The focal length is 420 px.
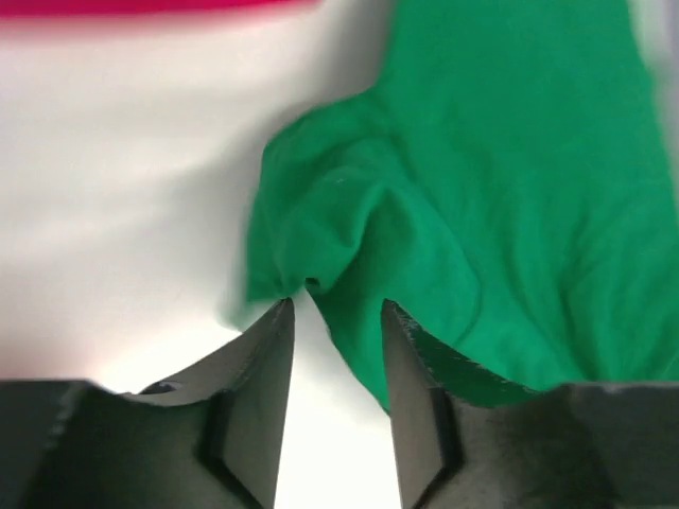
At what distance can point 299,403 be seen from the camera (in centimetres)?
33.0

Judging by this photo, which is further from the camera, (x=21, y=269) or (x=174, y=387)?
(x=21, y=269)

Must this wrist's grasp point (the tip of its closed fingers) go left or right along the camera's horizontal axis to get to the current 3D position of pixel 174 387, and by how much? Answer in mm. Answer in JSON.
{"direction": "left", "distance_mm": 27}

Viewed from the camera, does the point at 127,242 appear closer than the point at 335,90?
Yes

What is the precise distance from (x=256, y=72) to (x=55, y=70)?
11.8cm

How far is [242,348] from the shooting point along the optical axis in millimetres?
97

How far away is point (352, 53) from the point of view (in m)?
0.321

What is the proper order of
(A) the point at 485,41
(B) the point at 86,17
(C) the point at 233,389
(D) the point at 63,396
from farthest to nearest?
(A) the point at 485,41 > (B) the point at 86,17 > (C) the point at 233,389 > (D) the point at 63,396

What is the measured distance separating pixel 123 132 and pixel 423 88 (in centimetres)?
20.0

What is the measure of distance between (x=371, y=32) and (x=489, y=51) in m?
0.093

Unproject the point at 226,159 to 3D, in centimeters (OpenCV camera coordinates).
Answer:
(-7.7, -7.0, 28.2)

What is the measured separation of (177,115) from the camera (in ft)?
0.867

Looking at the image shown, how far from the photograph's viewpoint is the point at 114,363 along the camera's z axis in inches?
10.26

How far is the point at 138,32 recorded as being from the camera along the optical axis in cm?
24.8

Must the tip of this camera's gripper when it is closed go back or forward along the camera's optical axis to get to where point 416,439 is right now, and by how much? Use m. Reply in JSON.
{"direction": "back", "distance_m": 0.068}

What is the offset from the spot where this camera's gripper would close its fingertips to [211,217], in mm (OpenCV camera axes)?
(-85, -47, 132)

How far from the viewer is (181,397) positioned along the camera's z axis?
2.59 inches

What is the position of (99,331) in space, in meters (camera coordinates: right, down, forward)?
(-0.148, 0.042, 0.255)

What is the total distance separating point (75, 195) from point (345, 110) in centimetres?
17.2

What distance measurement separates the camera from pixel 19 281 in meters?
0.233

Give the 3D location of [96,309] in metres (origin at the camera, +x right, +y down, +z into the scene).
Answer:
(-0.149, 0.028, 0.253)

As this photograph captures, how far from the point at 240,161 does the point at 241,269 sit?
0.076m

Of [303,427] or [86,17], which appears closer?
[86,17]

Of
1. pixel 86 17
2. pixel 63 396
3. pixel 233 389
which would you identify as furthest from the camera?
pixel 86 17

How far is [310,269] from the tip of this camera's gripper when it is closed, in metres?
0.071

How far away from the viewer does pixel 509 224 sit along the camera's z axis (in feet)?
1.035

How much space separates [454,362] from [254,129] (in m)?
0.246
